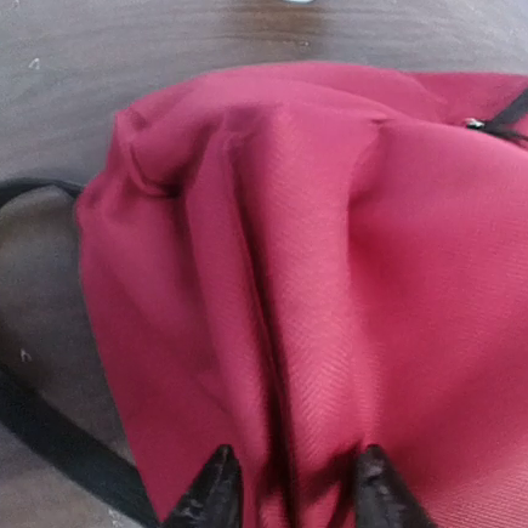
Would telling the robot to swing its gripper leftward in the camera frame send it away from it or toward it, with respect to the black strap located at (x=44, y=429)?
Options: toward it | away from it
toward it
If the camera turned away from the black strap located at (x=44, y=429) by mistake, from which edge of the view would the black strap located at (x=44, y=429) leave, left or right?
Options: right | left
left
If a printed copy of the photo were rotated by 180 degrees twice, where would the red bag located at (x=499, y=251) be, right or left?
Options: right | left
right
